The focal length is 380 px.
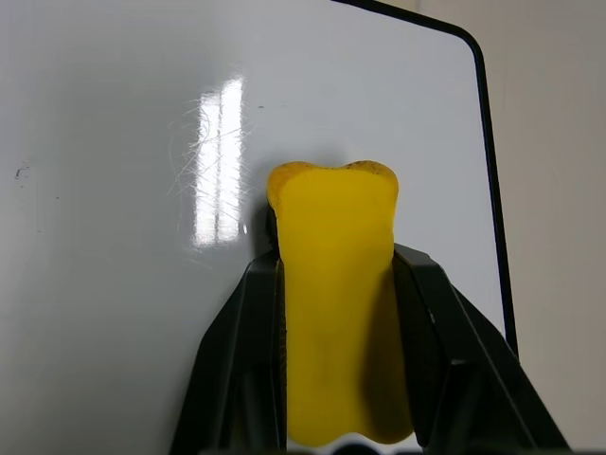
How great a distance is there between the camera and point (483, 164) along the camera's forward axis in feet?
0.422

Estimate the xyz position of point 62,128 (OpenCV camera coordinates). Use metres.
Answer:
(-0.058, -0.024, 0.091)

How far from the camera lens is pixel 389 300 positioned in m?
0.088

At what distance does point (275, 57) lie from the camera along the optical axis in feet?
0.368

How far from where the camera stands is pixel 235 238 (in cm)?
10.0

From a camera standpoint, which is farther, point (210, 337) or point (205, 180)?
point (205, 180)

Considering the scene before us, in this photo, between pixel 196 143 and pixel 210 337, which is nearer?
pixel 210 337

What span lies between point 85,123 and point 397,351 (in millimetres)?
94

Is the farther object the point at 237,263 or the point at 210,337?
the point at 237,263

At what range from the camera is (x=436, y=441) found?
0.069 meters

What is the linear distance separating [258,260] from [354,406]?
0.039 metres

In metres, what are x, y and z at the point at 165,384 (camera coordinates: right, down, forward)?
(-0.031, 0.037, 0.088)

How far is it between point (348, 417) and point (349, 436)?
0.099ft

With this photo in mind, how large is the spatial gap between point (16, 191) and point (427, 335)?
96mm

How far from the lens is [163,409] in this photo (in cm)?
8.7

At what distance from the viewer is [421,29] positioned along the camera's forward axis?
128mm

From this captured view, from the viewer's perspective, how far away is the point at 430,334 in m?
0.069

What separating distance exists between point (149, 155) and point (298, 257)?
4.7 cm

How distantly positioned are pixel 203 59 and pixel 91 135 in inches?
1.45

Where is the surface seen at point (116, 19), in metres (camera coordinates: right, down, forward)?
(-0.049, -0.056, 0.099)

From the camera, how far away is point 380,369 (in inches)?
3.33
